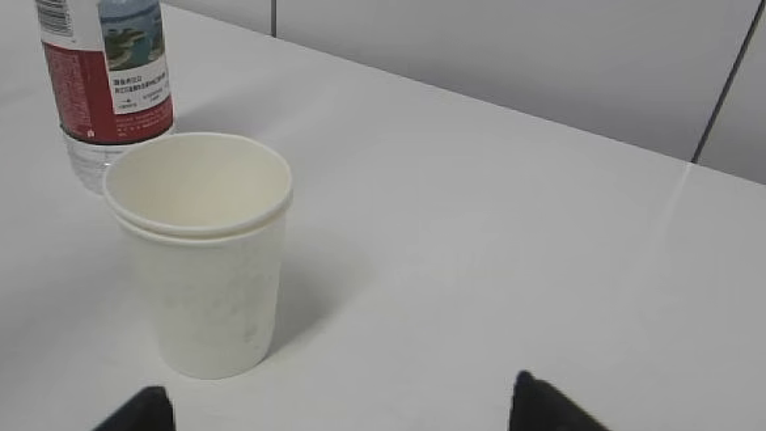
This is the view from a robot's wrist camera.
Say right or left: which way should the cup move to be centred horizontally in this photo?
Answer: right
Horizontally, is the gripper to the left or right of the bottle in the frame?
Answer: right
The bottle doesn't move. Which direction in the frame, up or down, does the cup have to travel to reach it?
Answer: up
